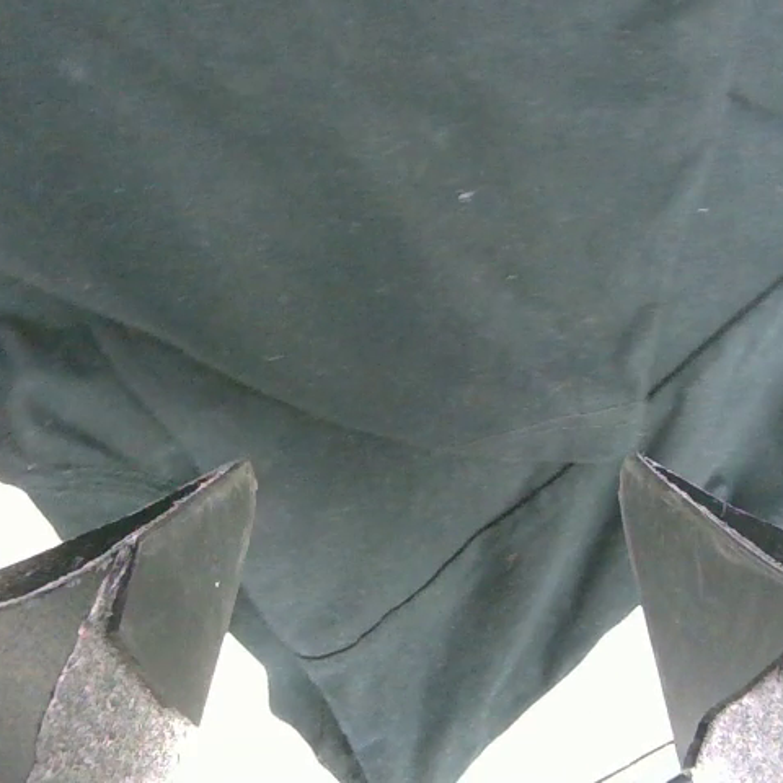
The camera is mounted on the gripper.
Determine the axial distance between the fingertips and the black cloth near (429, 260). 37 mm
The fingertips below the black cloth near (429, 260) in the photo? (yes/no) Yes
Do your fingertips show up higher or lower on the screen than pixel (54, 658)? Higher
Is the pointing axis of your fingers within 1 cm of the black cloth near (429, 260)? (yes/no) No
